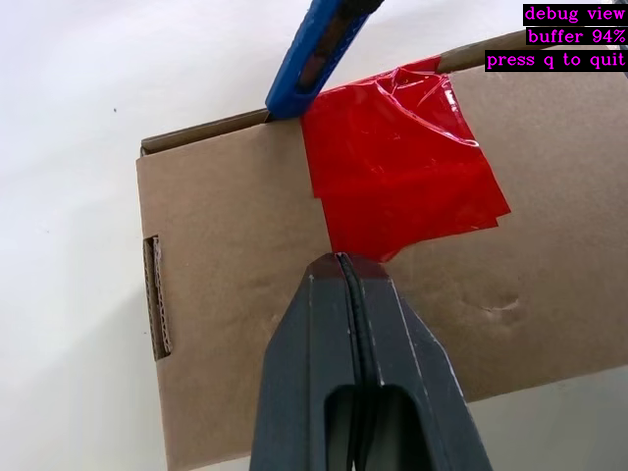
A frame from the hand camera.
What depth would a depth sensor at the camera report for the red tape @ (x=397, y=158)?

110 mm

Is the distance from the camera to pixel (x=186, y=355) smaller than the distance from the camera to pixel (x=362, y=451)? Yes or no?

no

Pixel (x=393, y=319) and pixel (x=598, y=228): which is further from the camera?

pixel (x=598, y=228)

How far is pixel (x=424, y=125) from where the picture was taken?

113 mm

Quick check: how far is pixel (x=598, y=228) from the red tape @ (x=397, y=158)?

54 mm

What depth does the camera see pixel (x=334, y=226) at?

106 mm

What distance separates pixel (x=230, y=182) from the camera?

114 mm

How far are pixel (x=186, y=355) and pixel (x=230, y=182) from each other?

50 mm

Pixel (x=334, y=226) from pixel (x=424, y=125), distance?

41 mm

